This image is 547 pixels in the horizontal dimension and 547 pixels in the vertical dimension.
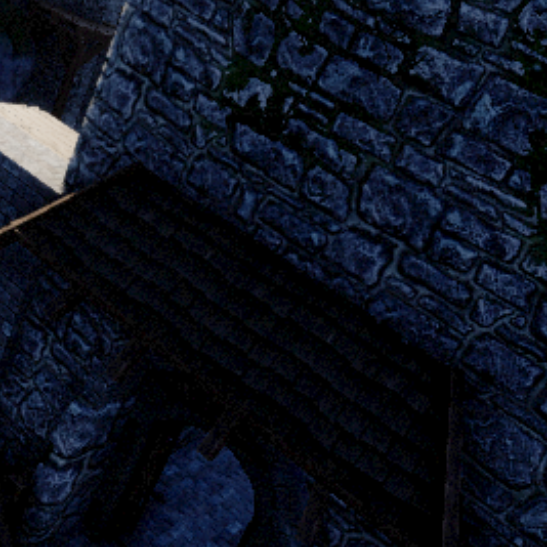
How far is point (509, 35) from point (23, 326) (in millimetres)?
7037

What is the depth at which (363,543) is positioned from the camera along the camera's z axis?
273 inches

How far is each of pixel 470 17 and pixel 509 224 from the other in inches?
73.7

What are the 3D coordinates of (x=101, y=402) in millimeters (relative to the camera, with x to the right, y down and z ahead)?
(-2203, 1621, 8374)

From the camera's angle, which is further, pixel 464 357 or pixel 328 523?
pixel 328 523

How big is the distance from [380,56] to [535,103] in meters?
1.49

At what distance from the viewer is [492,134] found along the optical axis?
582 cm

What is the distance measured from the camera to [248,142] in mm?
6972

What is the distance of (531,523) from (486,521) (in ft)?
1.29

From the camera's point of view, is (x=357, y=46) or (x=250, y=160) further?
(x=250, y=160)

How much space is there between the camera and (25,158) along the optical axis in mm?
8789

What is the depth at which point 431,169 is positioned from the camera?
20.1ft

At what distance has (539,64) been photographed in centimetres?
557

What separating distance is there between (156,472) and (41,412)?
1950 mm

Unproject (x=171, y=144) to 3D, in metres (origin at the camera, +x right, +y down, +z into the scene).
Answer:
(-1.19, -1.50, 7.45)

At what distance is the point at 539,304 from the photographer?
5.83 m

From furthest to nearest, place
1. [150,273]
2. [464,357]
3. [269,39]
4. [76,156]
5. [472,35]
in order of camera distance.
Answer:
[76,156] → [150,273] → [269,39] → [464,357] → [472,35]

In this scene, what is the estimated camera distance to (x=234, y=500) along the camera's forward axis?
11924 millimetres

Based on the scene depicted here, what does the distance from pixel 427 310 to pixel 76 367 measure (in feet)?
15.4

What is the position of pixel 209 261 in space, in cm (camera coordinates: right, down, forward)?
(-70, -15, 710)

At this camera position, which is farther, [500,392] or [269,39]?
[269,39]

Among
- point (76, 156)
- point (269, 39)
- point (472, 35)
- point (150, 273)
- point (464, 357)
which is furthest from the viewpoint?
point (76, 156)

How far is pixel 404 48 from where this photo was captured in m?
6.08
